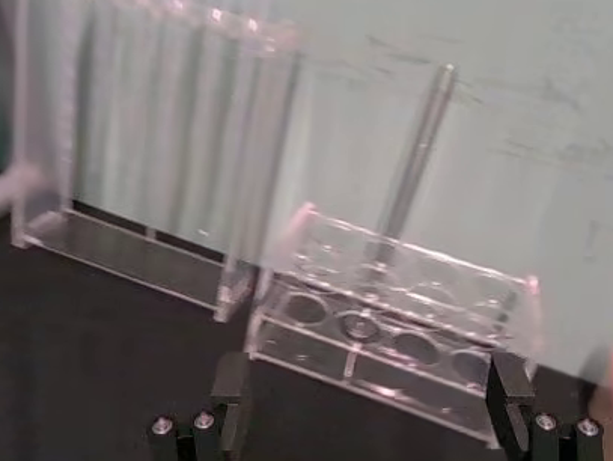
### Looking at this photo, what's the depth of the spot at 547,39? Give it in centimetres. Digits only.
32.0

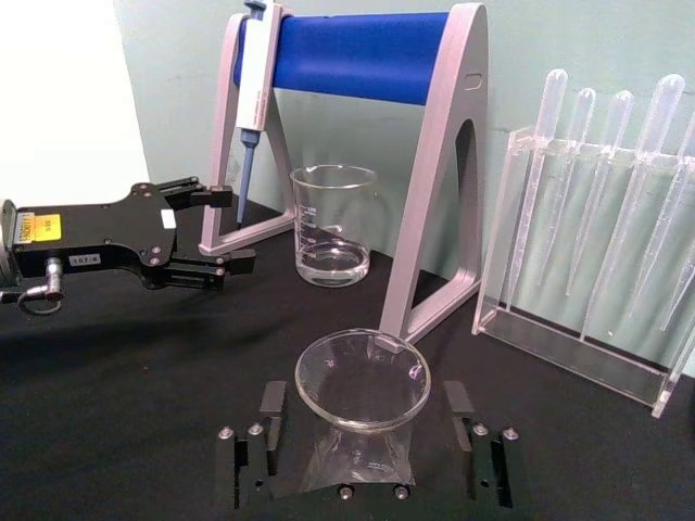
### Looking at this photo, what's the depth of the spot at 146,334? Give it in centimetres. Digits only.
39.1

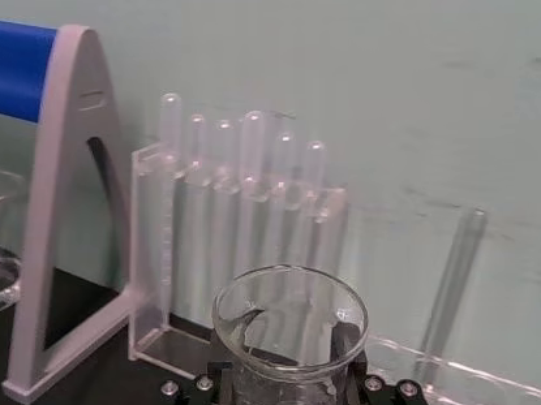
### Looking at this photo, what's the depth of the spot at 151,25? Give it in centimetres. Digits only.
42.0

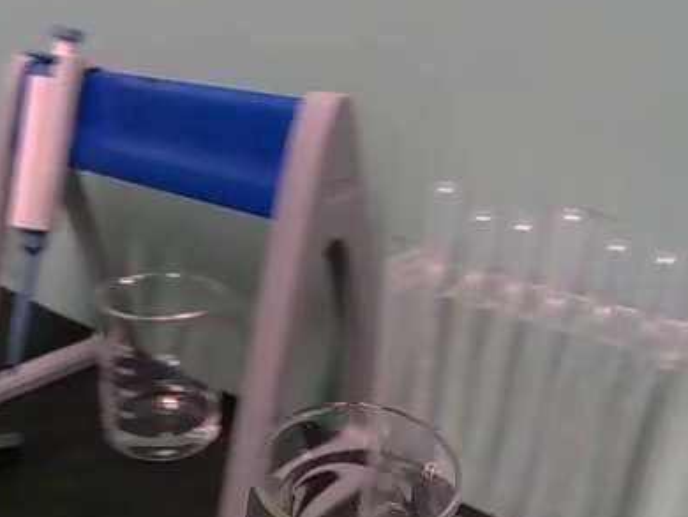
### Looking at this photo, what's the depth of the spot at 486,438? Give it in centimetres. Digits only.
46.1

